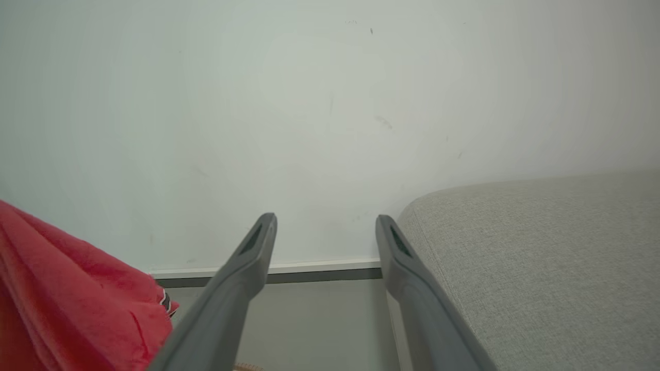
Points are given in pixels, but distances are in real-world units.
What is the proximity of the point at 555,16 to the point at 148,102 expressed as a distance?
2.563ft

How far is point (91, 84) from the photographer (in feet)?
1.627

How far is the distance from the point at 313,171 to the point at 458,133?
31.5 cm

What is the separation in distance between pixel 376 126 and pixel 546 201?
0.311m

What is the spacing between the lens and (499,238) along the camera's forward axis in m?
0.287

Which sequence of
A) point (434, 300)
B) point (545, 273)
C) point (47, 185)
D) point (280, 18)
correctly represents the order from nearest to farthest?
point (434, 300) < point (545, 273) < point (280, 18) < point (47, 185)

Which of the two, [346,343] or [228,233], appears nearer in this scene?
[346,343]

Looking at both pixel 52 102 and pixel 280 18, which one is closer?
pixel 280 18

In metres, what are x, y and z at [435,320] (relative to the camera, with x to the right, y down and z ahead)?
(0.026, 0.028, 0.061)

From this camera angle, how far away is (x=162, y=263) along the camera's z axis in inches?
28.71

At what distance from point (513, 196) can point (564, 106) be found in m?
0.295

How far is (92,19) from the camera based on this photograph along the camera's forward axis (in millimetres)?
439

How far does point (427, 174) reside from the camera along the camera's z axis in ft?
1.825

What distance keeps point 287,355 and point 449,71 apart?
673mm

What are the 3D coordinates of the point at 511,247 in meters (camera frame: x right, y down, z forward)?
(0.203, 0.047, 0.272)

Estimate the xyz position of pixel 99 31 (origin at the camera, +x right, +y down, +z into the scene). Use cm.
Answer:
(-43.6, -33.2, 44.9)

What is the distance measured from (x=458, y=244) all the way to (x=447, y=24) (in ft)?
1.249

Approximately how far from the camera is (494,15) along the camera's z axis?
1.336ft

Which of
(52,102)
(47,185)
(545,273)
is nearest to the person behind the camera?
(545,273)

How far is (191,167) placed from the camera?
57.7cm

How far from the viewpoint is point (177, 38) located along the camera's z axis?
0.451 metres

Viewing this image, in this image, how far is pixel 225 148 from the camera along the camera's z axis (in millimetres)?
551

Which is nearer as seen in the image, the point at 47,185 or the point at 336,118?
the point at 336,118
